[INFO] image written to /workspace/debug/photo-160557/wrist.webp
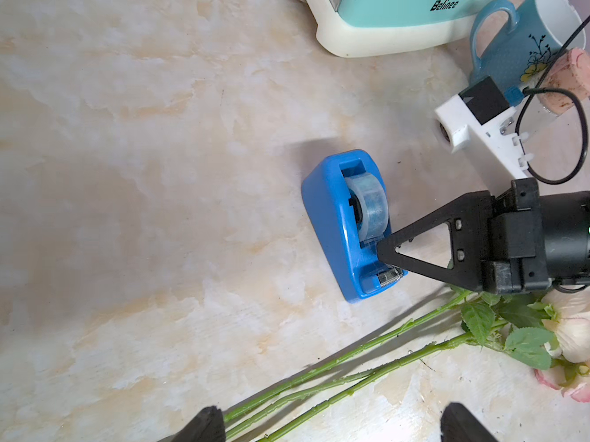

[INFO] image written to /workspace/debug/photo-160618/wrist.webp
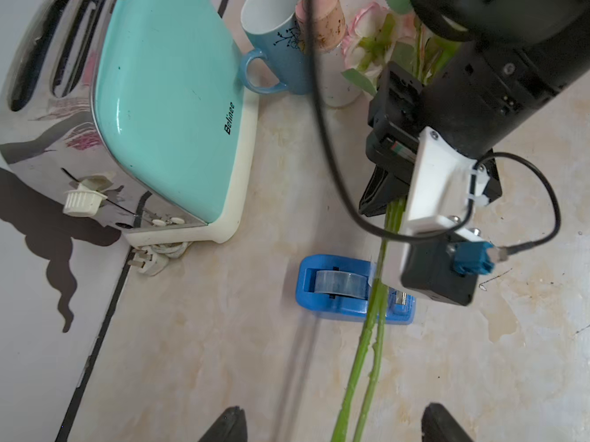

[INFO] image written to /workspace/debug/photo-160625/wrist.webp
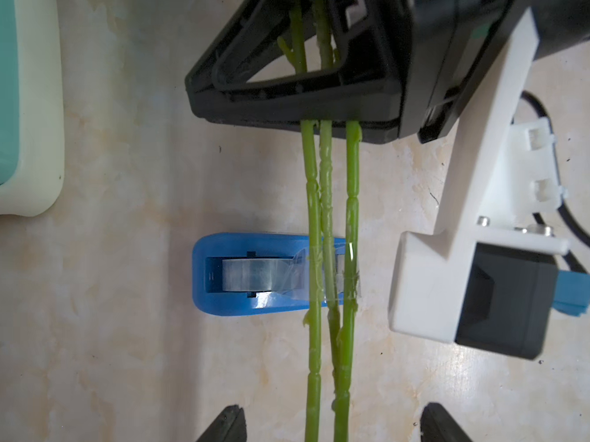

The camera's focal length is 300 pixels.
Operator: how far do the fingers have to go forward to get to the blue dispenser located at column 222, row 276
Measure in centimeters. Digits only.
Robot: 11.1
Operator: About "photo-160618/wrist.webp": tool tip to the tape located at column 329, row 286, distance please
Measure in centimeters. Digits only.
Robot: 18.1
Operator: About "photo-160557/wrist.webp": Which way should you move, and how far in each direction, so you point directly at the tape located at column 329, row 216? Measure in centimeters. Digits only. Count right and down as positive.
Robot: [-0.1, -0.4]
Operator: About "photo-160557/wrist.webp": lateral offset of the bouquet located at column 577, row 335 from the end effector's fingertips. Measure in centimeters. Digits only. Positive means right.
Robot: 24.6
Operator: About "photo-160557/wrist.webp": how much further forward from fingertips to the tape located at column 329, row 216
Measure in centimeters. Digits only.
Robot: 17.2
